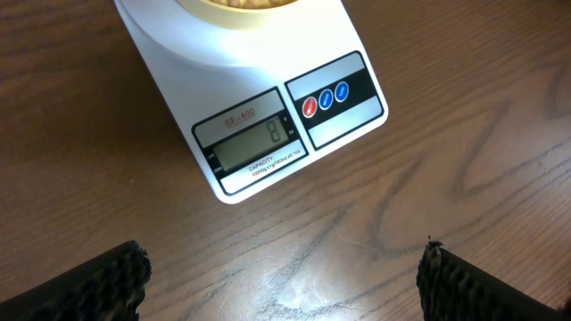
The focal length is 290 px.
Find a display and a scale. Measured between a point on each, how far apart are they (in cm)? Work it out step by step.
Display: at (246, 146), depth ≈ 20.5 cm
Scale: at (262, 72), depth ≈ 20.5 cm
Gap in the image plane ≈ 5.4 cm
Depth gap = 20.5 - 20.5 = 0.0 cm
Straight-line distance = √(gap in the image plane² + depth gap²) = √(5.4² + 0.0²) = 5.4 cm
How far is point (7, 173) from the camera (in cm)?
18.8
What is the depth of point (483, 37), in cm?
27.9
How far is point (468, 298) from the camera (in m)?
0.075
